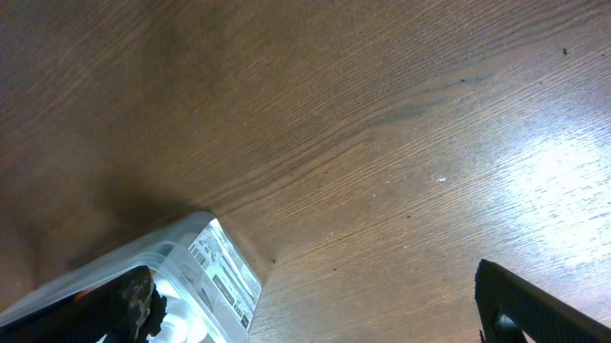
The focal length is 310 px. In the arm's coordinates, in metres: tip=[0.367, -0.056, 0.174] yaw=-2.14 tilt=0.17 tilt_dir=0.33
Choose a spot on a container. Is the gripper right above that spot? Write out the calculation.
Container: at (204, 277)
Going straight down, the gripper lands at: (332, 144)
Gap right in the picture ≈ -0.096 m
Gap up in the picture ≈ -0.098 m
Picture right, in the arm's axes = (cos(yaw), sin(yaw)) = (cos(-2.14), sin(-2.14)) = (-0.539, -0.842)
Picture up, in the arm's axes = (-sin(yaw), cos(yaw)) = (0.842, -0.539)
Move = gap right × picture right + gap up × picture up = -0.096 × (-0.539, -0.842) + (-0.098) × (0.842, -0.539) = (-0.031, 0.134) m
New position = tip + move = (0.367, -0.056) + (-0.031, 0.134) = (0.336, 0.078) m
Distance to move = √((-0.031)² + 0.134²) = 0.138 m
Lined up (within 0.02 m)? 0.138 ≥ 0.02, so no
